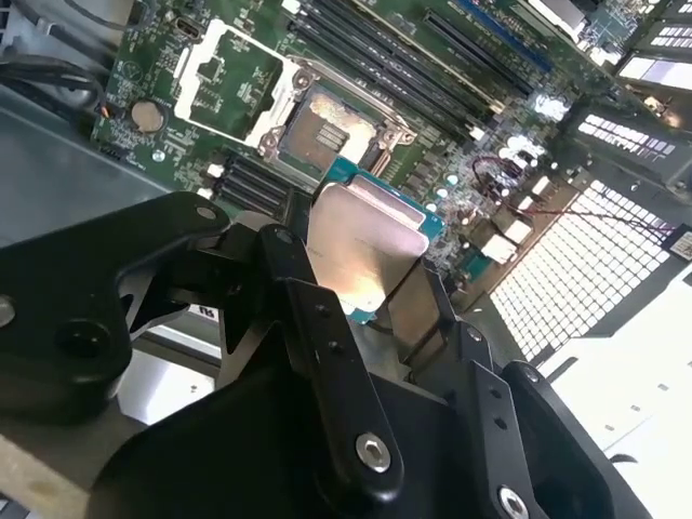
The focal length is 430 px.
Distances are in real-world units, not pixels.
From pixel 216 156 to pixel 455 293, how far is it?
8.32 inches

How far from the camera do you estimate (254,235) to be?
114 millimetres

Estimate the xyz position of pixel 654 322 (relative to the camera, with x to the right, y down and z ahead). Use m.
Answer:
(0.152, 0.031, 0.207)

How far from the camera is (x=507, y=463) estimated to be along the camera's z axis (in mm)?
73

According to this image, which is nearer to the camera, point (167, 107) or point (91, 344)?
point (91, 344)

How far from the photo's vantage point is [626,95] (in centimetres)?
23.5

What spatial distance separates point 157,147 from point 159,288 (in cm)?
24.0

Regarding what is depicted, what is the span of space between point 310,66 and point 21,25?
0.613ft

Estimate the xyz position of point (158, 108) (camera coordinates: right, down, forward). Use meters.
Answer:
(-0.125, -0.100, 0.284)

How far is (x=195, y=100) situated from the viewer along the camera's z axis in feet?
0.940

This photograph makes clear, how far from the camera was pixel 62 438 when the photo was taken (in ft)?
0.183

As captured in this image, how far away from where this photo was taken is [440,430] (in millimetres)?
81

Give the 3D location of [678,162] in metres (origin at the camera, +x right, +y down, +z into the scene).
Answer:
(0.171, -0.049, 0.217)

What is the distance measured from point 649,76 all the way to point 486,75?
97mm

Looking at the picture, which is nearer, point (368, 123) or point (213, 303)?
point (213, 303)

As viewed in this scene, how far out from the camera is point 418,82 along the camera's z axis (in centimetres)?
28.4

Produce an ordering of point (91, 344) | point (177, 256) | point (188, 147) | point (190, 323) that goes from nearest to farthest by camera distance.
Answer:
point (91, 344) → point (177, 256) → point (190, 323) → point (188, 147)

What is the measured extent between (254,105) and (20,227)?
193 mm

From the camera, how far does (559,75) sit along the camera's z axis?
0.290 metres

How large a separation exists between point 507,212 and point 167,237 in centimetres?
28.7

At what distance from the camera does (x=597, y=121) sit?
28.1cm

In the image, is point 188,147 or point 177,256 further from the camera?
point 188,147

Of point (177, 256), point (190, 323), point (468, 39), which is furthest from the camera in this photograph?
point (468, 39)
